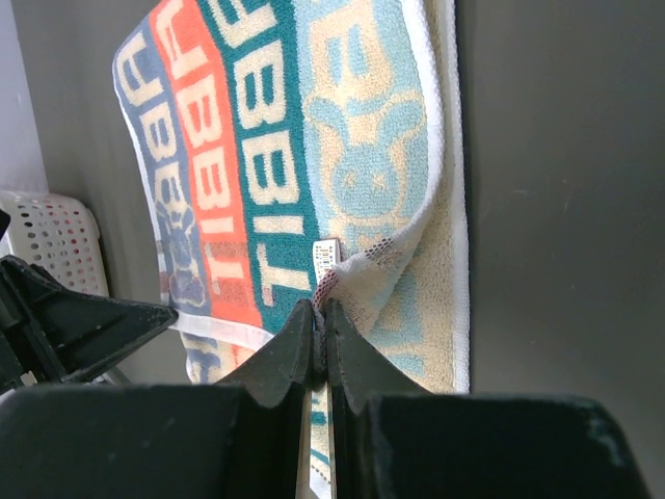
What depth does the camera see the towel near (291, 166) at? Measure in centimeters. 19.5 centimeters
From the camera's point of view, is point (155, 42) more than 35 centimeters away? no
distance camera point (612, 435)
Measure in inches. 1.3 inches
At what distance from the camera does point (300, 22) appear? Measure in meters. 0.172 meters
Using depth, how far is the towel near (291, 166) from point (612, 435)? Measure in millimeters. 178 millimeters
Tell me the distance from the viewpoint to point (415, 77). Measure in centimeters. 14.2 centimeters
